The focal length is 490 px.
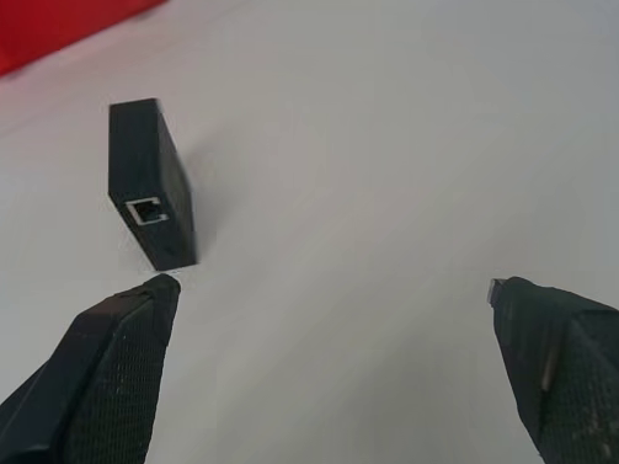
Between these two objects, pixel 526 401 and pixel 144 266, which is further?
pixel 144 266

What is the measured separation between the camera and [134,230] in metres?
0.181

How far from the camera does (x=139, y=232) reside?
0.598 ft

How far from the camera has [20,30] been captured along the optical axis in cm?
28.2

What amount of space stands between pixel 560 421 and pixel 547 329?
0.014m

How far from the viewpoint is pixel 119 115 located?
189mm

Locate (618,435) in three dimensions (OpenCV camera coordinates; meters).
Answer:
(0.040, 0.026, 0.062)

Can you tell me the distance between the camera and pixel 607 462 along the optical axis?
6.4cm

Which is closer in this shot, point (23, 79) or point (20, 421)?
point (20, 421)

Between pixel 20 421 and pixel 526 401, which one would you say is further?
pixel 526 401

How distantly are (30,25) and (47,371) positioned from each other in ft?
0.961

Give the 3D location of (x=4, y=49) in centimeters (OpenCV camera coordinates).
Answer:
(-18.2, -10.9, 28.5)

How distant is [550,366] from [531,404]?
11 mm

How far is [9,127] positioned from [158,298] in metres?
0.245

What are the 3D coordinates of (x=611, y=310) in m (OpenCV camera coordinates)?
(0.045, 0.012, 0.073)

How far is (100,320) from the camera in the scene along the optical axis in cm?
7.2

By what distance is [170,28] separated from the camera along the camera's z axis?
1.014 feet

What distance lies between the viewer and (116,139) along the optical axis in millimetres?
181

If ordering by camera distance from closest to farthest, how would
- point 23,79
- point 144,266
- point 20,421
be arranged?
point 20,421 < point 144,266 < point 23,79

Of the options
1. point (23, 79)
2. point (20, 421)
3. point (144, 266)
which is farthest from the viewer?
point (23, 79)

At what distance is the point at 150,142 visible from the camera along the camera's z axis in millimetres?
180

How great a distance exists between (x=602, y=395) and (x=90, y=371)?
69 millimetres

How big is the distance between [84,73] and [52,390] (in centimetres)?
28.1
